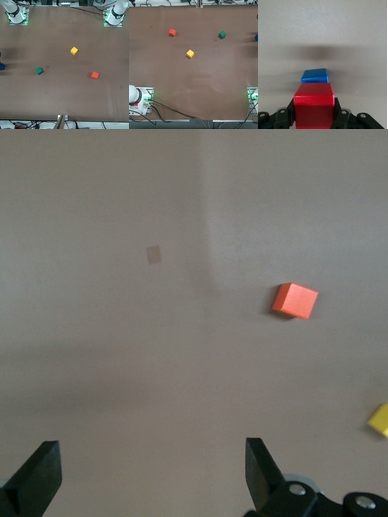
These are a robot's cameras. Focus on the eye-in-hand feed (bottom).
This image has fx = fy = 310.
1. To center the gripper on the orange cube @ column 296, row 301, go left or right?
Right
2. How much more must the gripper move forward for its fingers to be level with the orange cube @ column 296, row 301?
36.7 centimetres
